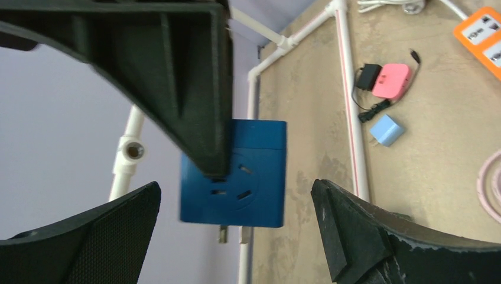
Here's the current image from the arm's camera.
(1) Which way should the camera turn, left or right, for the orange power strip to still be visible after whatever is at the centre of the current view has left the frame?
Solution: right
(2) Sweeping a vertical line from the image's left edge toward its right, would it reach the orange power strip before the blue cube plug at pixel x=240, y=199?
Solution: no
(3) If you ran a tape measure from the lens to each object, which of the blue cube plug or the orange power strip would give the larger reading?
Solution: the orange power strip
